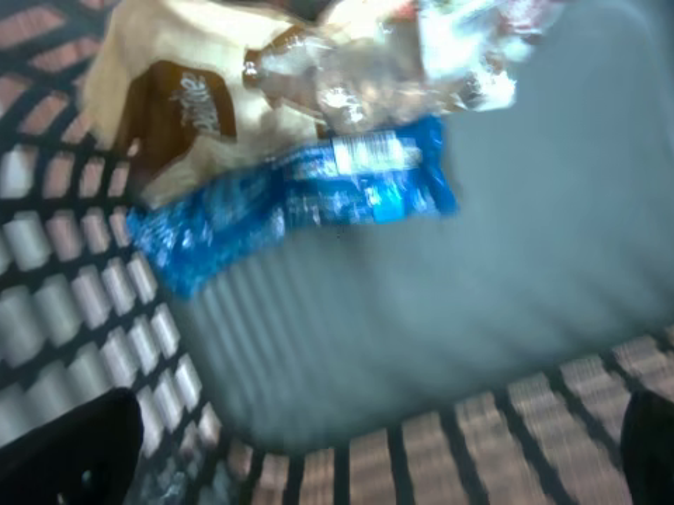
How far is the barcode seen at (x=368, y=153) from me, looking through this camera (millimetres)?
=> approximately 268 mm
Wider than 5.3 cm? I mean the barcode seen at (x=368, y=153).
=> no
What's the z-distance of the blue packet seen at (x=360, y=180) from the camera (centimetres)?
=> approximately 27.3 cm
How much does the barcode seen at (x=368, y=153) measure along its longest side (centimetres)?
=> approximately 4.1 cm
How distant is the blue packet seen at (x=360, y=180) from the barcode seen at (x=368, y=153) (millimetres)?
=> approximately 17 mm
